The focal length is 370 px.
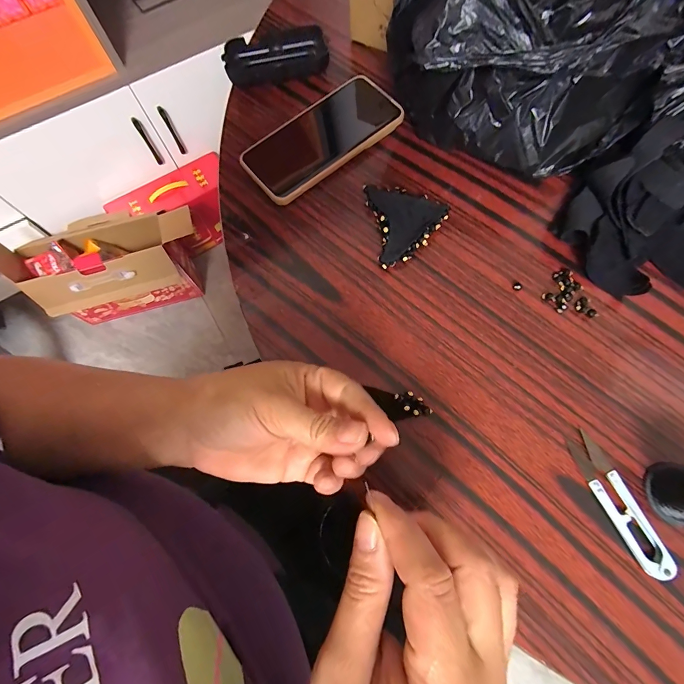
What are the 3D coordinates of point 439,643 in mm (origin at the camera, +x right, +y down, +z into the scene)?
(35, 107, 130)

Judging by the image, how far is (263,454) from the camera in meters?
0.220

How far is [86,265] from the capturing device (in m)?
0.880

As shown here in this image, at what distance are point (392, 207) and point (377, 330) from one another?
0.116 meters

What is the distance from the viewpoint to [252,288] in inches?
13.19

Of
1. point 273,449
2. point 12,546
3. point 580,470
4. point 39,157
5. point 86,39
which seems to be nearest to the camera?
point 12,546

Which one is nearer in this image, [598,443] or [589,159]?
[598,443]

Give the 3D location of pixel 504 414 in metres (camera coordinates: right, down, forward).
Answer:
(0.129, 0.057, 0.290)

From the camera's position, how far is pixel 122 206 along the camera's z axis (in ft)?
3.336

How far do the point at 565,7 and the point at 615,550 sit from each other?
38.1cm

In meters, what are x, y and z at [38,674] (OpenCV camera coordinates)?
(-0.110, 0.121, 0.133)

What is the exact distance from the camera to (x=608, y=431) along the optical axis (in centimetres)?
28.1

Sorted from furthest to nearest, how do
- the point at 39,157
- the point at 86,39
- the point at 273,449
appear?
the point at 86,39 > the point at 39,157 > the point at 273,449

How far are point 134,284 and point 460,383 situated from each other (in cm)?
92.2

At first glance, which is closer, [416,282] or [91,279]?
[416,282]

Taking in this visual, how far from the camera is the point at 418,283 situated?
12.95 inches

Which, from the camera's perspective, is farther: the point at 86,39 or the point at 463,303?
the point at 86,39

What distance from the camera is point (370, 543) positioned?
16.4 centimetres

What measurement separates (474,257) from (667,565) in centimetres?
26.2

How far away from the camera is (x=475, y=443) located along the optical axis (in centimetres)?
28.5

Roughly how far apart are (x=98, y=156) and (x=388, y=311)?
97.7cm

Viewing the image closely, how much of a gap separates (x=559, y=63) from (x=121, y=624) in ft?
1.358

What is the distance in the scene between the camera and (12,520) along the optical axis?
158mm
